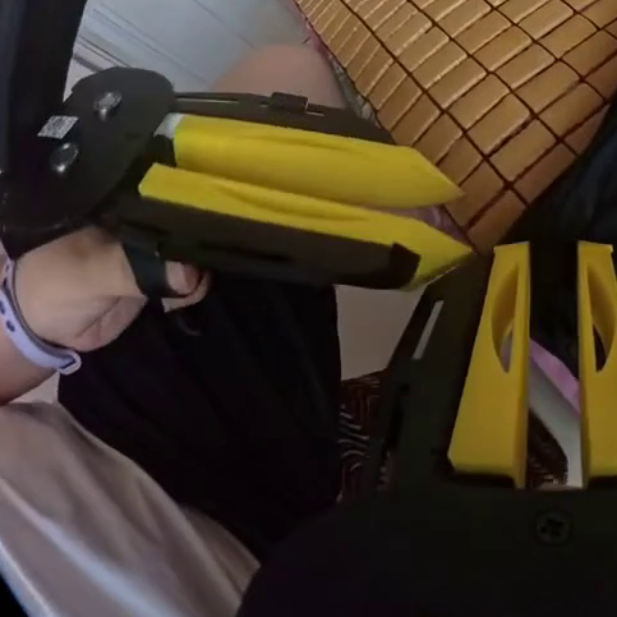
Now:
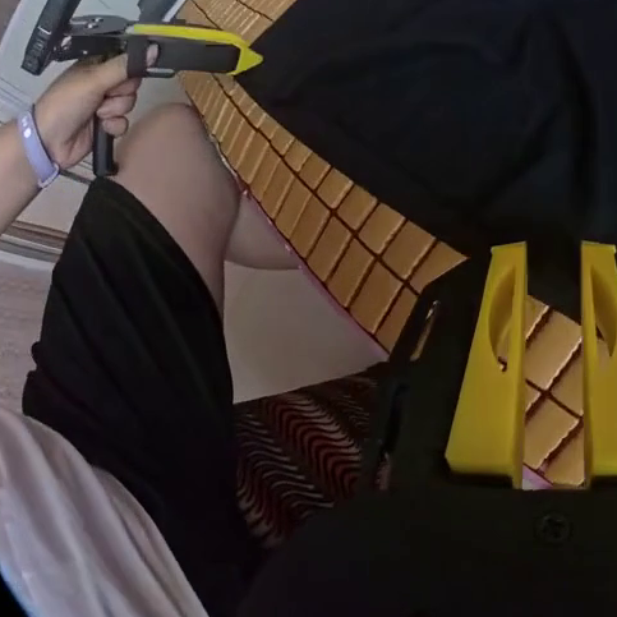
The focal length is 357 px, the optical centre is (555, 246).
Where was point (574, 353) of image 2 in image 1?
out of view
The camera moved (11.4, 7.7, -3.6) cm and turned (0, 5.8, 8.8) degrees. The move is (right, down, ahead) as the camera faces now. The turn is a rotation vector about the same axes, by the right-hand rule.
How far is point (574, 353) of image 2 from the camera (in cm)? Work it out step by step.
In image 1: out of view, so can't triangulate
Depth by eye ≈ 16.5 cm
